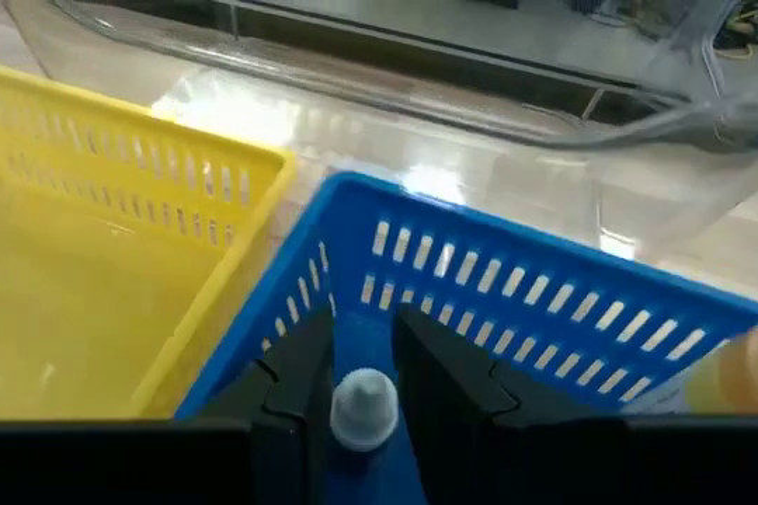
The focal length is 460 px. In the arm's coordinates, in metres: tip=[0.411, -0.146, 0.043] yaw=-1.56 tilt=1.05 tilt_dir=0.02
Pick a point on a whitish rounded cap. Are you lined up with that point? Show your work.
Whitish rounded cap: at (362, 407)
Going straight down, the gripper lands at: (363, 409)
Gap right in the image ≈ -0.002 m
Gap up in the image ≈ -0.014 m
Image right, in the arm's axes = (cos(yaw), sin(yaw)) = (cos(-1.56), sin(-1.56)) = (0.011, -1.000)
Image up, in the arm's axes = (-sin(yaw), cos(yaw)) = (1.000, 0.011)
Move = gap right * image right + gap up * image up = -0.002 * (0.011, -1.000) + (-0.014) * (1.000, 0.011) = (-0.014, 0.002) m
Goal = tip + move = (0.411, -0.146) + (-0.014, 0.002) = (0.397, -0.144) m
Distance to move = sqrt((-0.014)^2 + 0.002^2) = 0.014 m
Lined up (within 0.02 m)? 0.014 < 0.02, so yes
